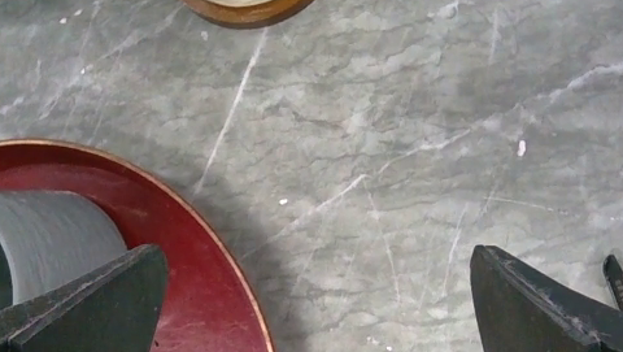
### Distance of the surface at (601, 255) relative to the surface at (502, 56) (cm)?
approximately 11.3cm

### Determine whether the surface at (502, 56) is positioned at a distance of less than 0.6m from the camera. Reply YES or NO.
YES

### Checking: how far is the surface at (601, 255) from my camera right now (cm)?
approximately 27.3cm

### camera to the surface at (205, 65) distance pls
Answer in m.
approximately 0.329m

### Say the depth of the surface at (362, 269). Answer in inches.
approximately 11.7in

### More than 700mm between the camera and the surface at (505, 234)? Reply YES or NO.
NO

